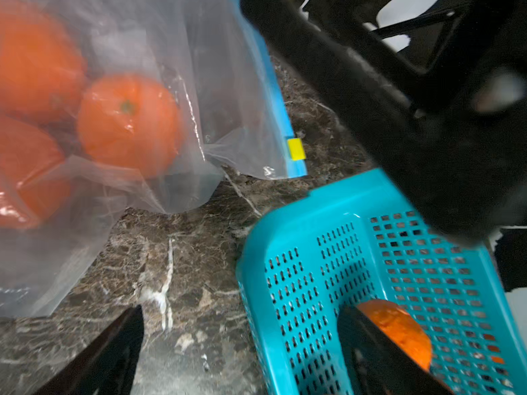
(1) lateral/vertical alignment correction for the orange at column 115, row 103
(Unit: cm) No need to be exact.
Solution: Left: 8 cm; up: 7 cm
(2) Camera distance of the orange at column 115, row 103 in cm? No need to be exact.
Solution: About 16 cm
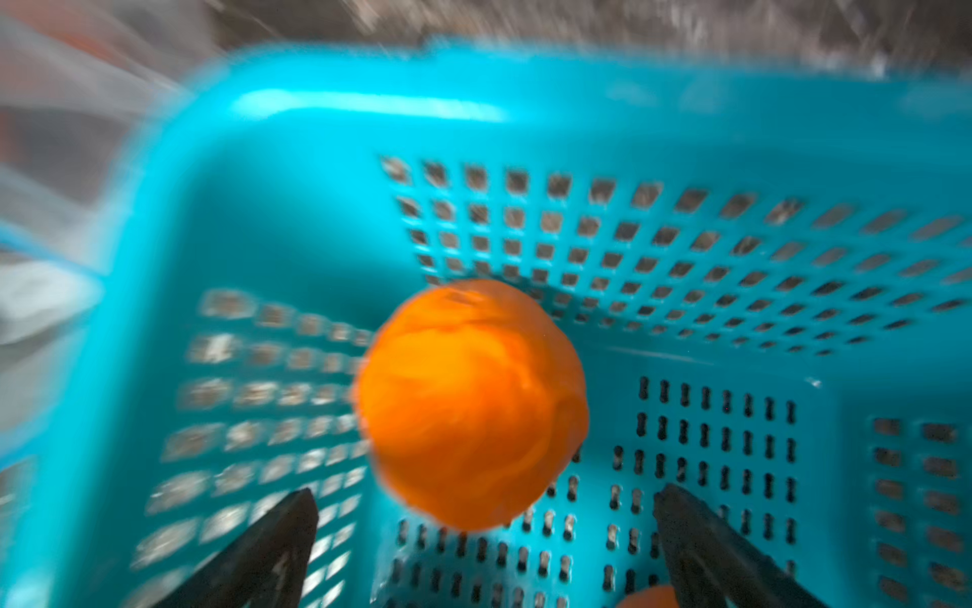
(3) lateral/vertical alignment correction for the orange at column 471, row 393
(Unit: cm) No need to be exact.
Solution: Left: 0 cm; up: 3 cm
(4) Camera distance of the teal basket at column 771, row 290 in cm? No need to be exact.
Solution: About 11 cm
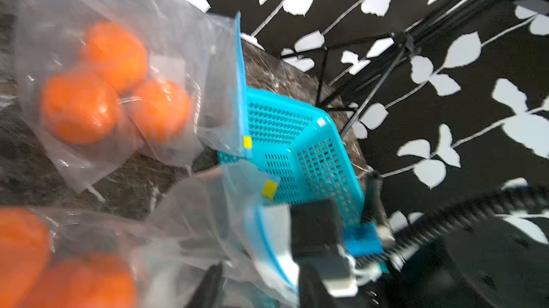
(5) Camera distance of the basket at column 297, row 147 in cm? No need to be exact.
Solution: About 52 cm
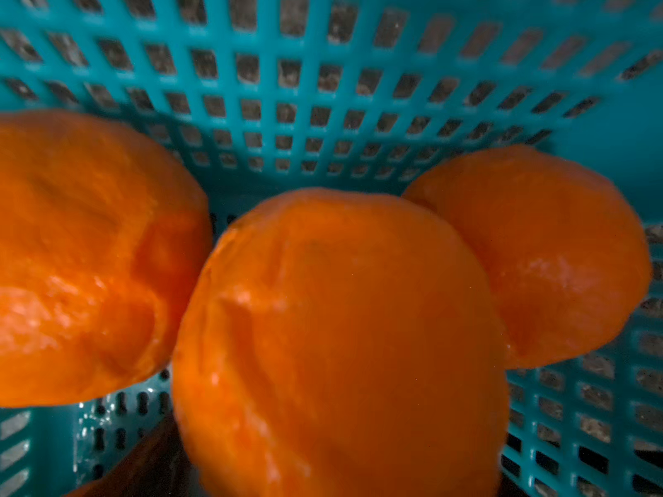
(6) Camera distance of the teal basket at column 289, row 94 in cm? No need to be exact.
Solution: About 8 cm
